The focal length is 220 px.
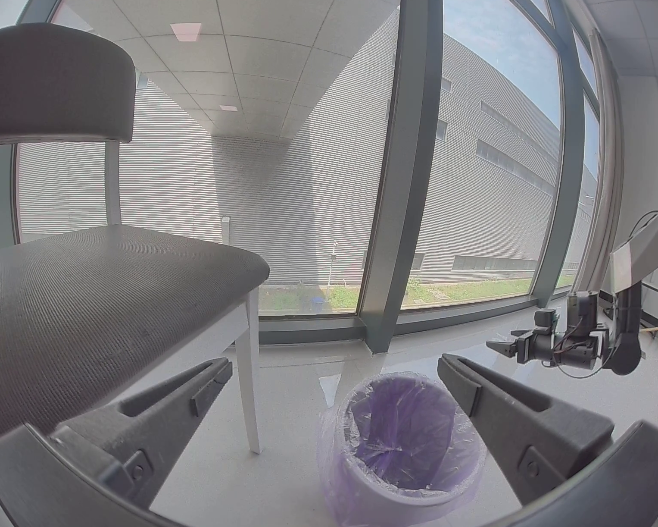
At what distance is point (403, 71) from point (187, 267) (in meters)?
0.83

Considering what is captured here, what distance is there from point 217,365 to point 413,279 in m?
0.93

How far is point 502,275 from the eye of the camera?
1121 millimetres

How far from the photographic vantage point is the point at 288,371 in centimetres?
63.9

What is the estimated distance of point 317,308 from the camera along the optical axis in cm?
83.5

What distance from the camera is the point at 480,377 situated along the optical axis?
0.207ft

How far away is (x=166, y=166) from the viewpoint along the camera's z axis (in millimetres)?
527

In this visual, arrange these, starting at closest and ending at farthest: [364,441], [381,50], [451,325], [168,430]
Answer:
[168,430]
[364,441]
[381,50]
[451,325]

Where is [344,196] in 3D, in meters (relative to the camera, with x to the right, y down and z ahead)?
(0.053, -0.219, 0.714)

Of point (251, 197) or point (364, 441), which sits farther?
point (251, 197)

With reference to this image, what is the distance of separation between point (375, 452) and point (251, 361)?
25.2 centimetres

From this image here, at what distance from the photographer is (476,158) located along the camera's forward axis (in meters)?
0.80

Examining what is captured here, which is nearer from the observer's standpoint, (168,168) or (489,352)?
(168,168)

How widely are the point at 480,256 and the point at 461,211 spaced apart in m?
0.30

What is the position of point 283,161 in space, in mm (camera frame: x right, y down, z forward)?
(-137, -305, 623)

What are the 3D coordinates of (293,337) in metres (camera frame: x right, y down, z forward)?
(-0.123, 0.257, 0.748)

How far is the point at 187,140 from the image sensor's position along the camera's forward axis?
0.52m

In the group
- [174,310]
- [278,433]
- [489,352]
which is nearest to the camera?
[174,310]

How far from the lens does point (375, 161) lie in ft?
2.29

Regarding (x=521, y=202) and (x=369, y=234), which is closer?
(x=369, y=234)

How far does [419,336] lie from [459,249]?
439 millimetres

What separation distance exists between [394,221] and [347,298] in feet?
1.15

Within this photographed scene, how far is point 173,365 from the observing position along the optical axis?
139mm
